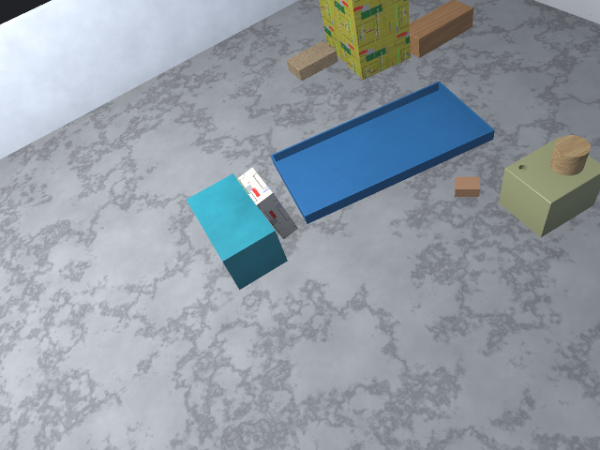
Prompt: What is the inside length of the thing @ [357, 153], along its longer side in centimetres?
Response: 28.9

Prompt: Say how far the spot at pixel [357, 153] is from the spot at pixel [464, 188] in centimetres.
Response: 17.2

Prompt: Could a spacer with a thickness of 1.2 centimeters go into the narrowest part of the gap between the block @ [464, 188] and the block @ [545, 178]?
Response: yes

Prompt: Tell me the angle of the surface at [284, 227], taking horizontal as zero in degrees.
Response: 90

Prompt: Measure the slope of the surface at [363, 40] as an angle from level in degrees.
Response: 90

